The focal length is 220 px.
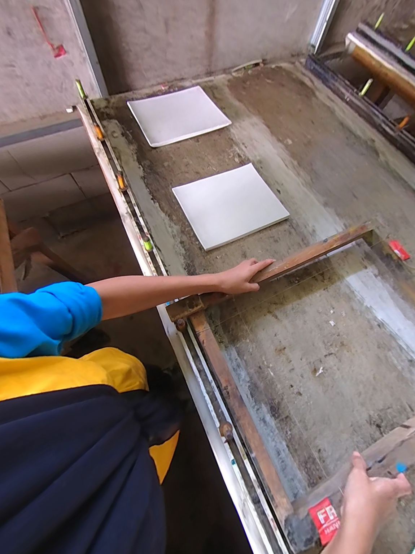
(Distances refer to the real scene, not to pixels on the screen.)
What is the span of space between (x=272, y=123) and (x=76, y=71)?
32.55 inches

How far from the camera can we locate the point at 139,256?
529 millimetres

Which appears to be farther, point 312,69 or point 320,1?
point 320,1

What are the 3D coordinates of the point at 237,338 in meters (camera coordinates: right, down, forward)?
(0.063, 0.131, 0.458)

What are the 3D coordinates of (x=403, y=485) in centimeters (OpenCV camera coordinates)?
(29.1, 30.9, 32.0)

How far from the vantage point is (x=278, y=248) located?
0.550 meters

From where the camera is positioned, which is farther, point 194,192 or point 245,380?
point 194,192

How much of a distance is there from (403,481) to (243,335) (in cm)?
31.6

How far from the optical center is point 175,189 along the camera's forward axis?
578 mm

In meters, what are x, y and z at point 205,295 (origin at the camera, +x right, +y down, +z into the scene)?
(-0.005, 0.039, 0.439)

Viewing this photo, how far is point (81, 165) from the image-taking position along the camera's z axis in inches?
43.76

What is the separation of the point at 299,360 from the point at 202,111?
77.7 cm

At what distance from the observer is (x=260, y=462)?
13.41 inches

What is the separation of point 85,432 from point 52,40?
49.93 inches

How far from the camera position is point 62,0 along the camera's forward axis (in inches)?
29.33

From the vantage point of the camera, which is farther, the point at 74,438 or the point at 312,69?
the point at 312,69

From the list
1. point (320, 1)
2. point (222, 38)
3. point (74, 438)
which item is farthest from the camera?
point (320, 1)

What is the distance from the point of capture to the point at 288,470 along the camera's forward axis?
37.6 centimetres

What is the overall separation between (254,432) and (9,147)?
1371 millimetres

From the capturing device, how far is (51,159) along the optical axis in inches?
40.68

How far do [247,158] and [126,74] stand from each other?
793mm

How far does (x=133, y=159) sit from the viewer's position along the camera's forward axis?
0.628 m

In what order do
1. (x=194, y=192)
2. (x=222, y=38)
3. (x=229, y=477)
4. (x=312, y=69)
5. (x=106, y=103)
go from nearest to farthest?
1. (x=229, y=477)
2. (x=194, y=192)
3. (x=106, y=103)
4. (x=312, y=69)
5. (x=222, y=38)
